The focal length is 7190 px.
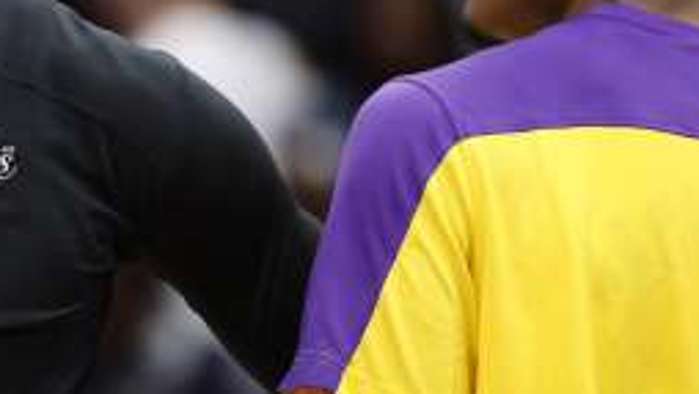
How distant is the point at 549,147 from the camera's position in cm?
884

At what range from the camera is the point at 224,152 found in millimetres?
9421

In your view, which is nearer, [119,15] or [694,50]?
[694,50]

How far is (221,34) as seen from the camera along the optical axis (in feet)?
58.8

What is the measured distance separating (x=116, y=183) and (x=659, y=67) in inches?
29.3

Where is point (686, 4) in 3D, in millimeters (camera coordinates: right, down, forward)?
(432, -247, 9213)

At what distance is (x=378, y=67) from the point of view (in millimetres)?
19239

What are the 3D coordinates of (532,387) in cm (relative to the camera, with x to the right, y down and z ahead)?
(22, 23, 864)

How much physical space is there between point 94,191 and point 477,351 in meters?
0.76

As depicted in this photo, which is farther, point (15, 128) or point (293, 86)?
point (293, 86)

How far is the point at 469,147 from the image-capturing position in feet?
29.0

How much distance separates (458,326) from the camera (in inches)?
344

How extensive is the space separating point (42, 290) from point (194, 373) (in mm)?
7419

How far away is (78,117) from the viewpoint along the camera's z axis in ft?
30.5

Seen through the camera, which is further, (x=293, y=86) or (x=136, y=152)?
(x=293, y=86)

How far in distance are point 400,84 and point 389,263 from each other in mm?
322

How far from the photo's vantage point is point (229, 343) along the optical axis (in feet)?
31.8

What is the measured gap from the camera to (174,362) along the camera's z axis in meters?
16.7

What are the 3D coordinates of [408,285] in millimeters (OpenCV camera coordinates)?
(72, 107, 8764)

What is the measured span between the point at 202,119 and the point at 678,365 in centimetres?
95

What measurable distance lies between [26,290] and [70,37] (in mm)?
464
